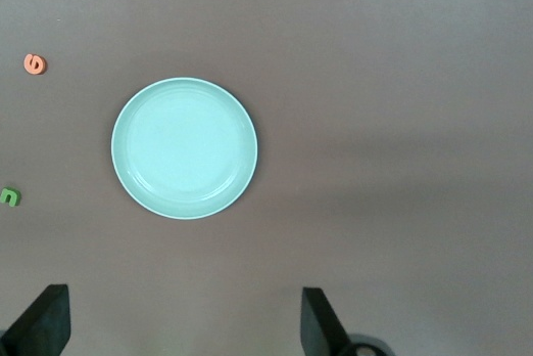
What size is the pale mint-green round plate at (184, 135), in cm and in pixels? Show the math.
Real size ≈ 19.7 cm
Edge pixels: (111, 148), (256, 148)
Apparent size = 256 - 111 = 145 px
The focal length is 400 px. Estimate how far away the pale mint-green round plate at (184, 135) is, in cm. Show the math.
Depth = focal length · real size / apparent size = 400 · 19.7 / 145 = 54.3 cm
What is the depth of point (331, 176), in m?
0.569
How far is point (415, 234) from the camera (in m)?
0.588
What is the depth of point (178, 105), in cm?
54.3
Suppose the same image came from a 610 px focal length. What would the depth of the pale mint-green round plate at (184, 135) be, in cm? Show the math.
Depth = focal length · real size / apparent size = 610 · 19.7 / 145 = 82.9 cm
